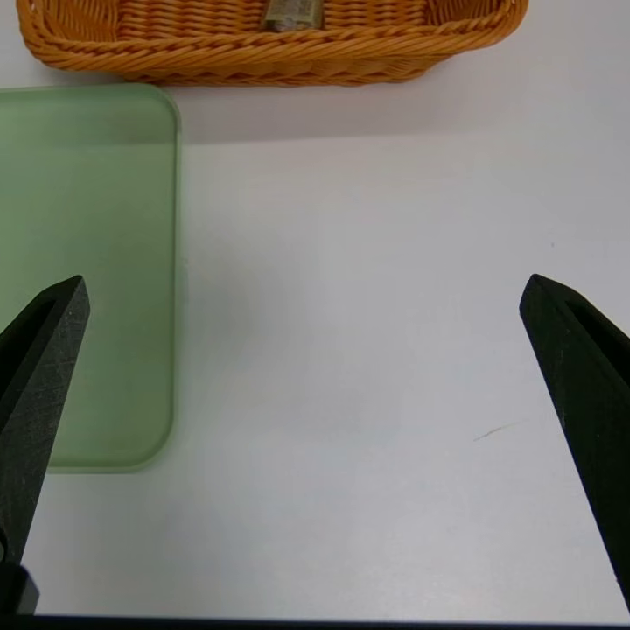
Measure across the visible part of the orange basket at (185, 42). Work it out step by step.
Actual span ≈ 27.5 cm
Edges: (25, 42), (497, 42)
Apparent span = 497 − 25 = 472 px
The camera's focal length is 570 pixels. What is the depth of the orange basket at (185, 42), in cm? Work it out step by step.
Depth = focal length × actual span ÷ apparent span = 570 × 27.5 ÷ 472 = 33.2 cm
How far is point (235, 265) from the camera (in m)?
0.390
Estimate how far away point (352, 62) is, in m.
0.367
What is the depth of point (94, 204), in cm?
40.3
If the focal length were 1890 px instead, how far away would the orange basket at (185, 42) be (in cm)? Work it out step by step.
Depth = focal length × actual span ÷ apparent span = 1890 × 27.5 ÷ 472 = 110.1 cm
